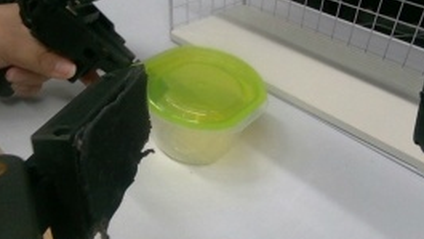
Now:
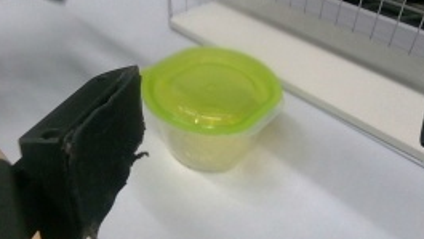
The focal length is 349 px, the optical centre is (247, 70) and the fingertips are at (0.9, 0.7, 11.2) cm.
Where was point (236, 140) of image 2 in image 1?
[220, 135]
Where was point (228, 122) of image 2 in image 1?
[213, 118]
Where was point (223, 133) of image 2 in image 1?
[208, 129]
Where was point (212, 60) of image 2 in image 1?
[200, 59]
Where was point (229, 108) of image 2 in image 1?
[216, 105]
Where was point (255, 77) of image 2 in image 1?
[242, 78]
